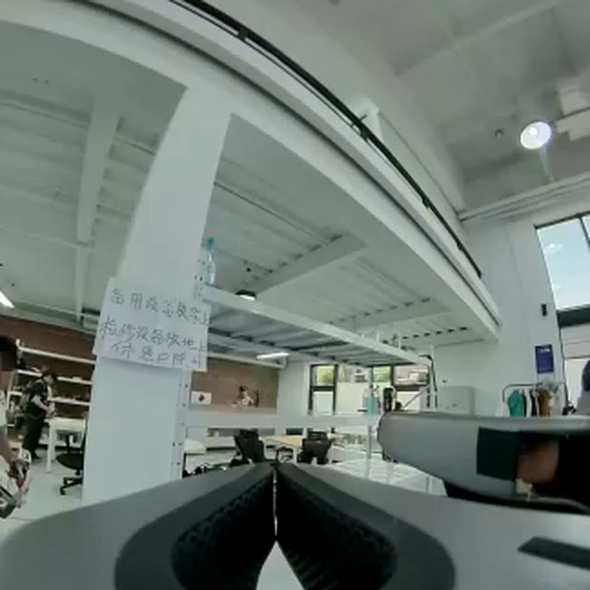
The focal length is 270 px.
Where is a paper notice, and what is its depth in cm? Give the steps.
Location: (150, 325)
Edge pixels: (101, 317), (206, 332)
Size in pixels = √((206 - 101)² + (332 - 317)²) = 106 px
Physical size ≈ 28.7 cm
Distance from the camera = focal length × physical size / size in pixels = 270 × 28.7 / 106 = 73.1 cm
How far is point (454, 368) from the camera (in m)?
4.722
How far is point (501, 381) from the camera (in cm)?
405.2
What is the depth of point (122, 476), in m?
0.598
